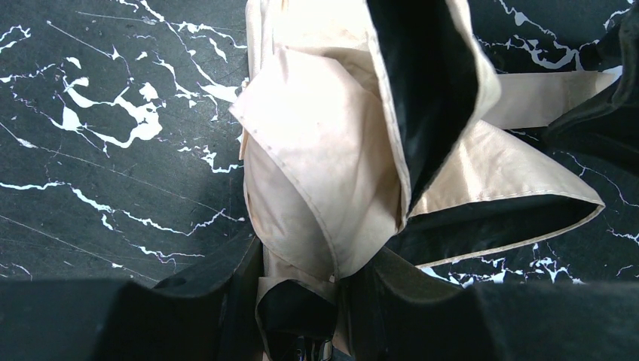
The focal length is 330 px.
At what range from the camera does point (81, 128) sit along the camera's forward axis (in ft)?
0.452

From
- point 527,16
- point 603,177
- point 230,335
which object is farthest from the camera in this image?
point 603,177

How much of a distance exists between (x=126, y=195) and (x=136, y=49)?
64 millimetres

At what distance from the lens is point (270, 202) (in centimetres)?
8.8

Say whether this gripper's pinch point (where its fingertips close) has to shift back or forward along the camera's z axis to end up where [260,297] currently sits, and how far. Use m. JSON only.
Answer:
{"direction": "back", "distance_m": 0.048}

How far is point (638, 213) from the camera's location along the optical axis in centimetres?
20.6

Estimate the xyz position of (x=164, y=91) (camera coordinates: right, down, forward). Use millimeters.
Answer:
(-66, -41, 143)

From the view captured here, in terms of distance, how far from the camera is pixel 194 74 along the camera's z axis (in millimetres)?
145

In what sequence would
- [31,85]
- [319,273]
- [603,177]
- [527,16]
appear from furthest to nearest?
[603,177] → [527,16] → [31,85] → [319,273]

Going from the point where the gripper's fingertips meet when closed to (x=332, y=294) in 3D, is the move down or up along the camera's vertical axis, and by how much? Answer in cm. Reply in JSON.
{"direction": "down", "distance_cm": 1.7}

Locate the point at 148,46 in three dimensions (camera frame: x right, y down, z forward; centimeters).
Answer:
(-7.1, -6.0, 14.0)

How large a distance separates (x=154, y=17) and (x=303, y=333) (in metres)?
0.141

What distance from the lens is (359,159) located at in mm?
85

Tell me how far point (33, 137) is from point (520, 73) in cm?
23.9

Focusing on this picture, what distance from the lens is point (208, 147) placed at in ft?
0.489

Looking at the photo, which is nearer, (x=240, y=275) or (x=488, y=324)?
(x=488, y=324)

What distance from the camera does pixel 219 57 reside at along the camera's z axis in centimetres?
14.6

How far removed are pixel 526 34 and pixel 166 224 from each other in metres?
0.212

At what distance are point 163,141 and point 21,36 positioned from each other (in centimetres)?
6.7

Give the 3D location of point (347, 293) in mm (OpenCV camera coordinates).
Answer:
(12, 38, 113)

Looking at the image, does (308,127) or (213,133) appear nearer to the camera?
(308,127)

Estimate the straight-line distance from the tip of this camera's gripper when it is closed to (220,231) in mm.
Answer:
42

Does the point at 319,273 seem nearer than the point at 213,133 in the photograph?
Yes

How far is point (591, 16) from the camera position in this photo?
184 mm

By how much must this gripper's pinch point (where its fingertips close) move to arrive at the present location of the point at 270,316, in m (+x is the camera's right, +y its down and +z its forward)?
(-0.011, 0.023, -0.051)

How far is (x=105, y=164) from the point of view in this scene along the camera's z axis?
5.55 inches
